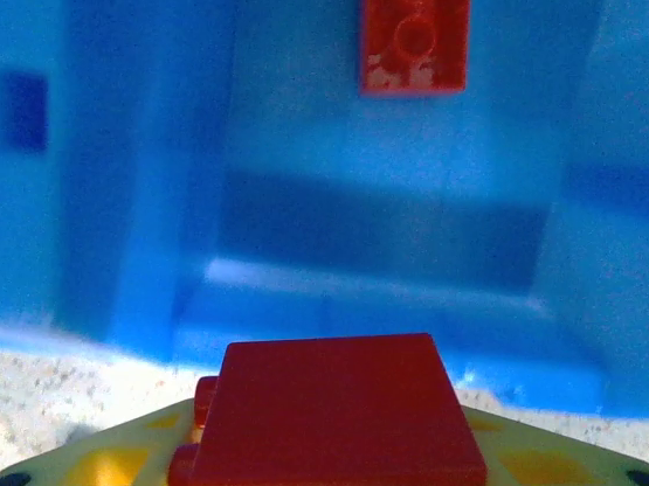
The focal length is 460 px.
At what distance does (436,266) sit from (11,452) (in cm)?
20.1

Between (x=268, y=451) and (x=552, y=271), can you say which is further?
(x=552, y=271)

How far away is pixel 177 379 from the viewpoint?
190 millimetres

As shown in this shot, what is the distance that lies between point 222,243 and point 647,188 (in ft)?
0.46

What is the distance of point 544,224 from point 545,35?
0.221 ft

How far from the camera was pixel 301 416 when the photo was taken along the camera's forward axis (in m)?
0.07

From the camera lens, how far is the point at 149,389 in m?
0.19

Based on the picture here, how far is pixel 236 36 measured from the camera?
160mm

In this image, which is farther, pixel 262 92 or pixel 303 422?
pixel 262 92

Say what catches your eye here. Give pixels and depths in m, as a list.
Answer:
- red brick (333, 431): 0.063 m

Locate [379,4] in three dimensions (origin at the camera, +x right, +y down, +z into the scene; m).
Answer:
(0.017, -0.074, 0.144)

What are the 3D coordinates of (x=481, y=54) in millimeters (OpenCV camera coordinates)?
(55, -67, 163)

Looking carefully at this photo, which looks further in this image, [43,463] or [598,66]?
[598,66]

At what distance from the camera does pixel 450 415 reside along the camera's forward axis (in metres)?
0.07

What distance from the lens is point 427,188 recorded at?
0.563 feet

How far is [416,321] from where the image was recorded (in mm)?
162

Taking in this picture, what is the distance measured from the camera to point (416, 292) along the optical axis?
0.18 metres
